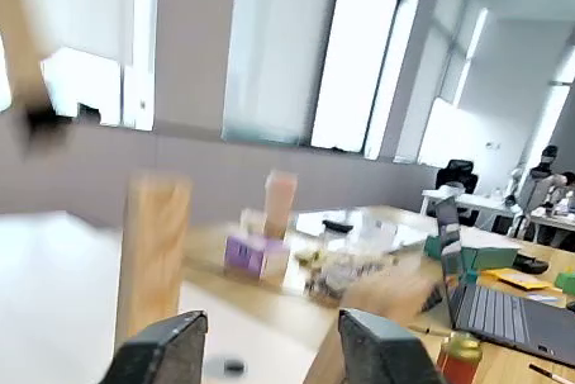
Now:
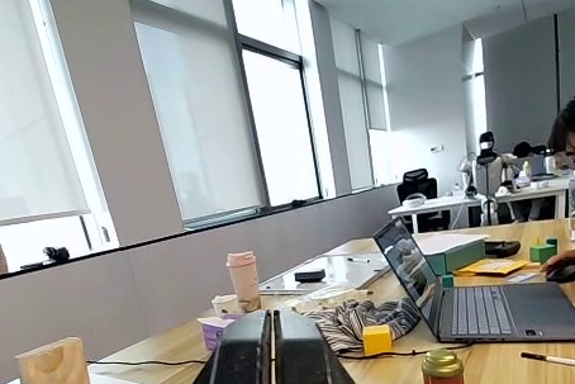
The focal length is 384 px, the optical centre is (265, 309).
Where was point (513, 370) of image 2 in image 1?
[518, 376]
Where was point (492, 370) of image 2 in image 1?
[498, 370]
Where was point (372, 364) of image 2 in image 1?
hidden
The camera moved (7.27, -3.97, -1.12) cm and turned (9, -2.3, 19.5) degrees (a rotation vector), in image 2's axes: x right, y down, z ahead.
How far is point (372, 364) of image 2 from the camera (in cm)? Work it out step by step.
Same point in image 1: hidden, so can't triangulate
Depth by eye ~ 68.0 cm
